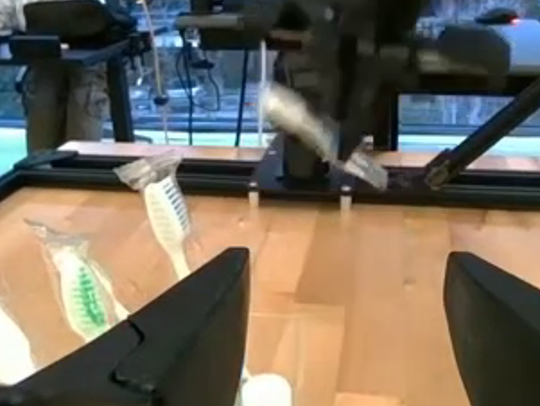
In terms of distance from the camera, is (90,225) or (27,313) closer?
(27,313)

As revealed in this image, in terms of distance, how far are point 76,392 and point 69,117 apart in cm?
238.6

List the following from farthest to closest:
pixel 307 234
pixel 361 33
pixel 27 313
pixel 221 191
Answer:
pixel 221 191 → pixel 307 234 → pixel 27 313 → pixel 361 33

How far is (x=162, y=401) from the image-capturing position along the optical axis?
60 mm

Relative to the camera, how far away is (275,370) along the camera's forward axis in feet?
1.390

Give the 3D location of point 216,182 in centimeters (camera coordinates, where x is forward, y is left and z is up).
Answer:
(70.7, 6.4, 2.6)

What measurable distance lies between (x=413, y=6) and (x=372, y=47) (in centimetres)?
3.7

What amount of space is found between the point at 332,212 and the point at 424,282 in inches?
6.33

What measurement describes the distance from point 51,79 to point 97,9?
0.328 m

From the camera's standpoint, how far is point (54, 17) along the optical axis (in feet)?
6.786

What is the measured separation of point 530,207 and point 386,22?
0.371 meters

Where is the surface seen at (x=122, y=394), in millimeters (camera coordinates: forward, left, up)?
(59, 14, -19)

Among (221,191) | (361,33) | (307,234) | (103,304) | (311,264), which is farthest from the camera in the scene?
(221,191)

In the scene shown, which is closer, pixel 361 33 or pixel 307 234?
pixel 361 33

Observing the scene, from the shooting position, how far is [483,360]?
0.089m

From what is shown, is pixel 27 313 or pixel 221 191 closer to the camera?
pixel 27 313

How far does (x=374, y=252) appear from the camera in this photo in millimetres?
569

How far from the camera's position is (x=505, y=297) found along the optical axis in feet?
0.276

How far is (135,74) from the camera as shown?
101.51 inches

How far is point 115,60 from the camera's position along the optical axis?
2.254 meters

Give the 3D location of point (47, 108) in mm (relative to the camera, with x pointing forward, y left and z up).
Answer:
(2242, 851, 364)

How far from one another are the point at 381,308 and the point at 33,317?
29.1 cm

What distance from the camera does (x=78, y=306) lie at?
0.230 m
